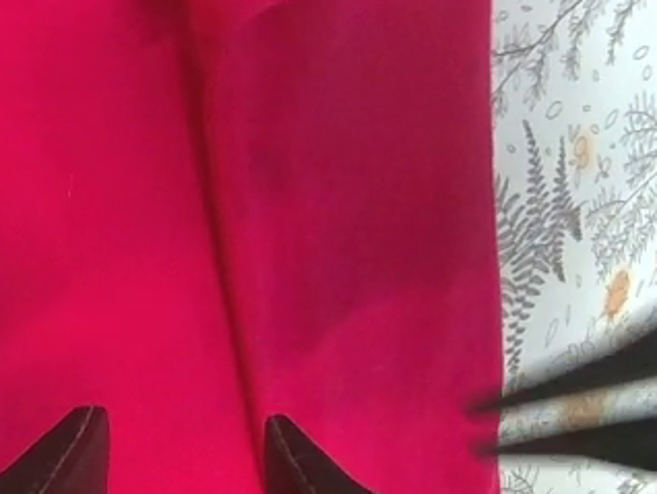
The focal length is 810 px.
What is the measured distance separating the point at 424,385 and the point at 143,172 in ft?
0.441

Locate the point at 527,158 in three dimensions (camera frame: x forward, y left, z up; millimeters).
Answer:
(321, -72, 32)

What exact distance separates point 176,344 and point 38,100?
0.070 metres

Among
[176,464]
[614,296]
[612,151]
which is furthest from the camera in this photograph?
[614,296]

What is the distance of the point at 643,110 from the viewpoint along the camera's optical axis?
38.1cm

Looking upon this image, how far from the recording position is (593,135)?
35.3 cm

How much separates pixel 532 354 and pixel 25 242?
240 mm

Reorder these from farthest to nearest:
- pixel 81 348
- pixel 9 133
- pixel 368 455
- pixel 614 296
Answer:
pixel 614 296, pixel 368 455, pixel 81 348, pixel 9 133

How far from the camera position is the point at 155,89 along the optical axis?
0.601 ft

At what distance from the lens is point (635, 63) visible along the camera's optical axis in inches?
14.50

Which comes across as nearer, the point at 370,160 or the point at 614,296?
the point at 370,160

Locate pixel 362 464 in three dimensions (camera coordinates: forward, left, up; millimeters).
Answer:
(262, -11, -70)

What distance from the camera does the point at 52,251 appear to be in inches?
6.65

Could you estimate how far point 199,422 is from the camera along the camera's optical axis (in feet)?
0.687

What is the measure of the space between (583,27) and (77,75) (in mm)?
226

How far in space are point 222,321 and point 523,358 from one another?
0.567ft

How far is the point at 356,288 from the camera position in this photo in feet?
0.798

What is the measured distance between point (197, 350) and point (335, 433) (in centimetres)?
6.5

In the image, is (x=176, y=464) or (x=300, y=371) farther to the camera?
(x=300, y=371)

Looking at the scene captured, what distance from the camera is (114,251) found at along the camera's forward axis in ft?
0.595

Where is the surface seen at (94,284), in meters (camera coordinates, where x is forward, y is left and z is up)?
(0.179, 0.053, -0.008)

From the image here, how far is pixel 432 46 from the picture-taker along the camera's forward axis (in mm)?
242
